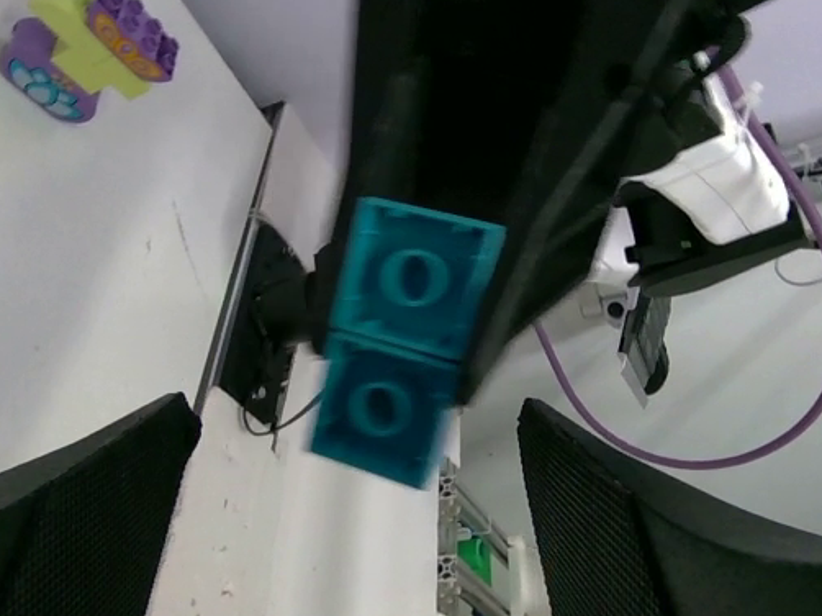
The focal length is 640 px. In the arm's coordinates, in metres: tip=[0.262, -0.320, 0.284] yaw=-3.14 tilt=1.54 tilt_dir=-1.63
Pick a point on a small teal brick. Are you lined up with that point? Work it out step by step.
Small teal brick: pixel (420, 264)
Spot straight below the gripper: (350, 406)
Gap right in the image ≈ -0.011 m (measured in the arm's xy plane; from this camera angle, the point appears right of the landing spot)
Gap up in the image ≈ 0.025 m
Image right, in the arm's axes = (cos(yaw), sin(yaw)) = (cos(-3.14), sin(-3.14)) = (-1.000, -0.002)
Image up, in the arm's axes = (-sin(yaw), cos(yaw)) = (0.002, -1.000)
Move = gap right · image right + gap up · image up = -0.011 · (-1.000, -0.002) + 0.025 · (0.002, -1.000) = (0.011, -0.025) m
Goal = tip + move = (0.262, -0.320) + (0.011, -0.025) = (0.273, -0.345) m
Length of the move = √(0.011² + (-0.025)²) = 0.027 m
Lined up (within 0.02 m)? 0.027 ≥ 0.02, so no
